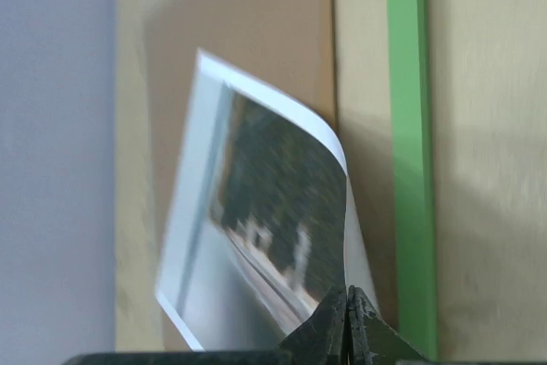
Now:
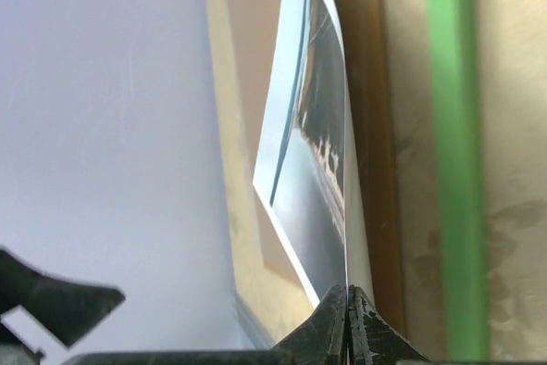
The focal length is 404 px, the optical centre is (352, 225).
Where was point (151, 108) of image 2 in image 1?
[36, 174]
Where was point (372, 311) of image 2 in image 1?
on the gripper
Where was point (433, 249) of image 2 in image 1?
hidden
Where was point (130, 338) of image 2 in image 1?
out of view
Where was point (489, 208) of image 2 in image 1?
[444, 307]
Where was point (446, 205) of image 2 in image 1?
[406, 304]
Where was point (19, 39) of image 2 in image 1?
out of view
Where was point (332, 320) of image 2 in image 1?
on the gripper
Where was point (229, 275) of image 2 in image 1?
out of view
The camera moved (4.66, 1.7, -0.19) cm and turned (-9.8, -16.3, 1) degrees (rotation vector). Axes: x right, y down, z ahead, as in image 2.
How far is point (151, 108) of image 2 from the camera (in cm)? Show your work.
In image 1: (36, 174)
Lens distortion: too large to triangulate
Depth ~ 60.1 cm
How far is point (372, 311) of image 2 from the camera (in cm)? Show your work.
In image 1: it moves with the camera, so can't triangulate
Depth ~ 11.2 cm
